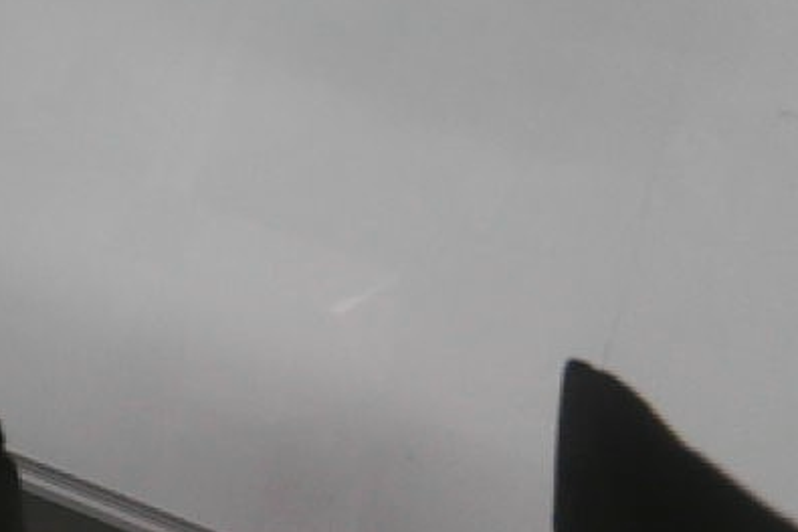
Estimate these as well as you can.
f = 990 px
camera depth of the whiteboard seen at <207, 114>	0.318m
